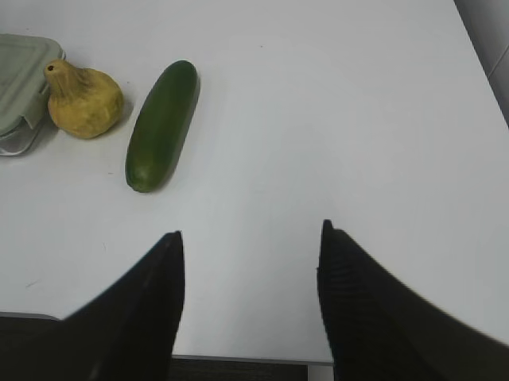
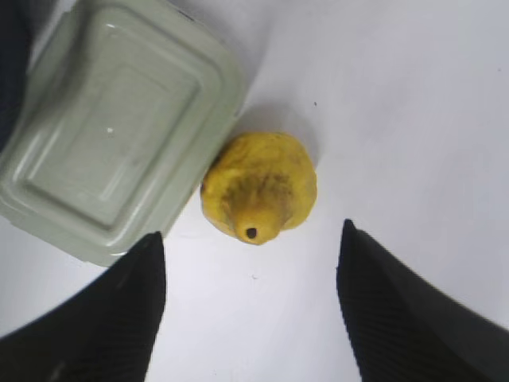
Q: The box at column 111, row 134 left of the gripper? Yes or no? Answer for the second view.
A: yes
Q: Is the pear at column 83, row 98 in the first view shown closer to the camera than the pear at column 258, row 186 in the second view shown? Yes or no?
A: no
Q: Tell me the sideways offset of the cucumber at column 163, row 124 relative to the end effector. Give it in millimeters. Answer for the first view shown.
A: left 86 mm
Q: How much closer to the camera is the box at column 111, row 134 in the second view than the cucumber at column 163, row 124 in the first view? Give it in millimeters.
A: 191 mm
